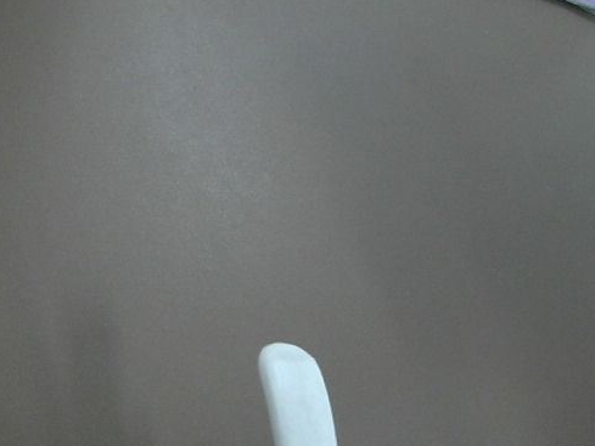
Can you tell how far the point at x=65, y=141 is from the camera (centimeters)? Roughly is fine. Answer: Estimated at 26 cm.
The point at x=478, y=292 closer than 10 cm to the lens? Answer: No.
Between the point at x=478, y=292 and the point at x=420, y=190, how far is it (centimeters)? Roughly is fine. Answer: Around 6 cm.
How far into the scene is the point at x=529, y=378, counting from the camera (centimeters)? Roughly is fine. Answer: It's about 28 cm away.
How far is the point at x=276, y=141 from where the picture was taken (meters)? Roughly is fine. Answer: About 0.30 m.
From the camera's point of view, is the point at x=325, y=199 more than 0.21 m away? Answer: Yes.
